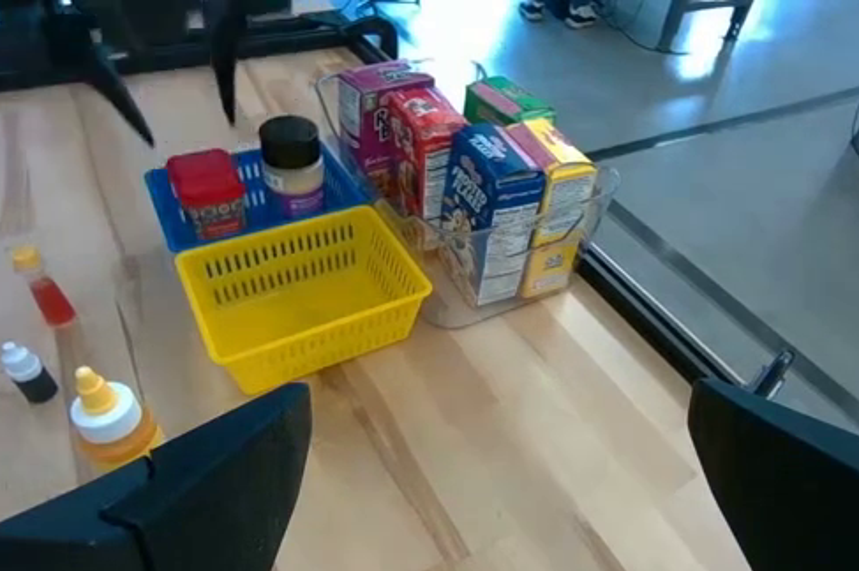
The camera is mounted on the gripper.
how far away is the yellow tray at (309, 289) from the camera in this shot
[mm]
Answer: 468
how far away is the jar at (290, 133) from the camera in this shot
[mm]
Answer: 424
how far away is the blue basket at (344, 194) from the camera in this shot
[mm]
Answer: 490
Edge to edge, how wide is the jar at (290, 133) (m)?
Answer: 0.042
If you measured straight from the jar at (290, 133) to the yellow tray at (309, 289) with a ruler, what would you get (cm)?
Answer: 12.3
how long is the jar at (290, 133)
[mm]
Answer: 75
